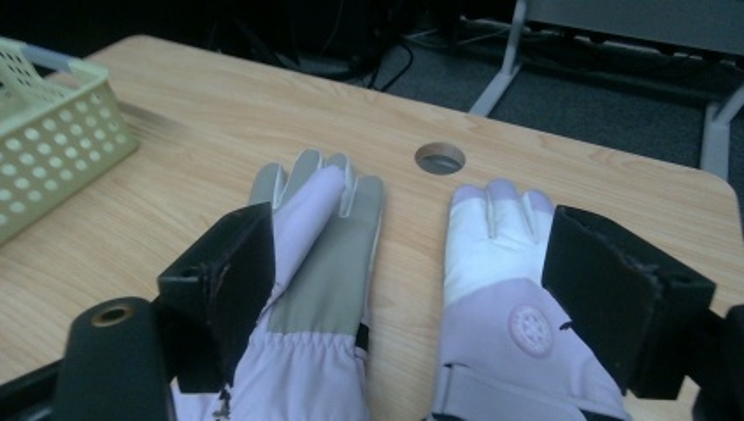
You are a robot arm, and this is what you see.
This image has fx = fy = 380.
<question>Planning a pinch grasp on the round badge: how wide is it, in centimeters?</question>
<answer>~2.5 cm</answer>
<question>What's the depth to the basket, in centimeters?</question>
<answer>~33.8 cm</answer>
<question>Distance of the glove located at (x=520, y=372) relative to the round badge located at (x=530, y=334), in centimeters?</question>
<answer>~2.3 cm</answer>
